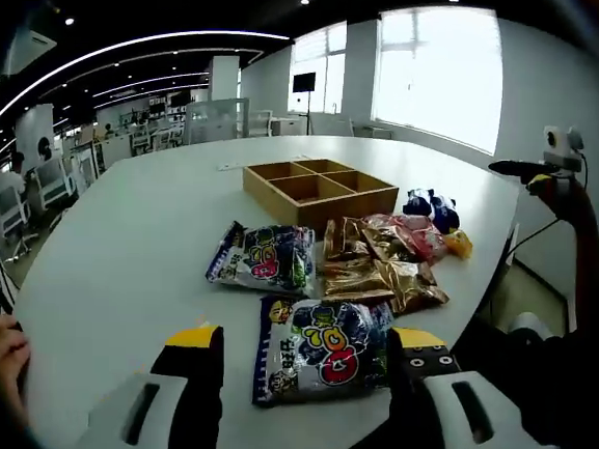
Could you estimate how far point 221,319 is from the camera in centimetres? Round it. Leave out the unit. -> 16
Next: the white table at 134,246 or the blue QQ candy bag at 321,353, which is closer to the camera? -> blue QQ candy bag
Point 390,271 or the wooden four-compartment box at 320,189: which one is farther away from the camera? -> wooden four-compartment box at 320,189
How far does point 246,64 lie from the point of view of this shot in centimetres? Round it. Leave out the unit. -> 482
Estimate the real-world distance between the blue QQ candy bag at 321,353 and point 286,132. (Unit: centimetres) Round it. Leave out the unit. -> 356
From the camera, how far is point 286,132 in centimetres? Round it. Leave out the unit. -> 330
